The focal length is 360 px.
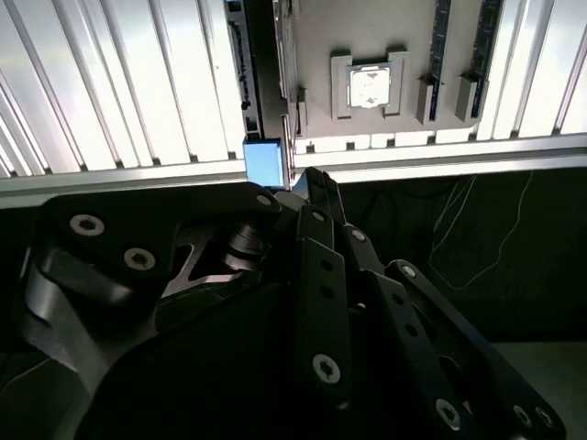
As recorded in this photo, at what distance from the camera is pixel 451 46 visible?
0.30 m

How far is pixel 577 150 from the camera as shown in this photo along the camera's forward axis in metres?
0.36

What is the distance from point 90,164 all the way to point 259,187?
13.00 inches

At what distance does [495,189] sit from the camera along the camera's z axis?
1344mm

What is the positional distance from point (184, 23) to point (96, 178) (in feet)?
0.62

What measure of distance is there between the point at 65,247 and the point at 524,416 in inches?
4.08

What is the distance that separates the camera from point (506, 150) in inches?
14.32

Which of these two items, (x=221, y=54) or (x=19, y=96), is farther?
(x=19, y=96)

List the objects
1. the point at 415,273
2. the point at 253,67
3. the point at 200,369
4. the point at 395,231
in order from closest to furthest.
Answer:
the point at 200,369, the point at 415,273, the point at 253,67, the point at 395,231

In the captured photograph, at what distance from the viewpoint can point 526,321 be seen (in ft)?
5.73

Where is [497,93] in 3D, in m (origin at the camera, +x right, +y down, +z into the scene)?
(0.189, -0.115, 0.331)

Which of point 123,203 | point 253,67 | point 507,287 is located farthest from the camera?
point 507,287

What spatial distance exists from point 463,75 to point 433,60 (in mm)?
34

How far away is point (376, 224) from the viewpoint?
1416mm

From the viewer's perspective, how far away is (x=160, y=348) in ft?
0.21

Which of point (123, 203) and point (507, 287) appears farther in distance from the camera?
point (507, 287)

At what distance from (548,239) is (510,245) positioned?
14.9 cm

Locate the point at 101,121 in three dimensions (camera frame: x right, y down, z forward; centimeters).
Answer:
(-18.7, -9.5, 35.2)

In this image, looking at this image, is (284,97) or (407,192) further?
(407,192)

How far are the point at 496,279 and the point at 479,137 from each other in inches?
57.55

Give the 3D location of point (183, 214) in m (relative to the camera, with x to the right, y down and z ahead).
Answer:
(-0.027, -0.001, 0.091)

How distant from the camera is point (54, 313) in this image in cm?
7.1

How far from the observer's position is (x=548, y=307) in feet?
5.53
